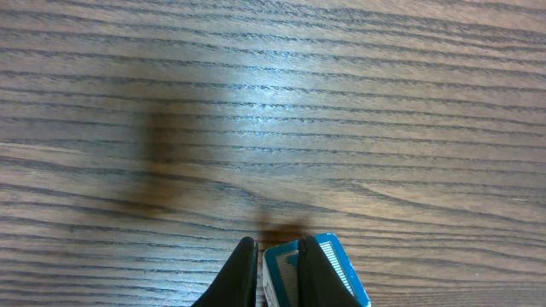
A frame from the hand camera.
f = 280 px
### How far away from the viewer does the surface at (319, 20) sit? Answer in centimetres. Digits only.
12.2

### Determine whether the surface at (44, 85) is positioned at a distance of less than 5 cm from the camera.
No.

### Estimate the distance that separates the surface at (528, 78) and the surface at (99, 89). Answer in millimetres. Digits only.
220

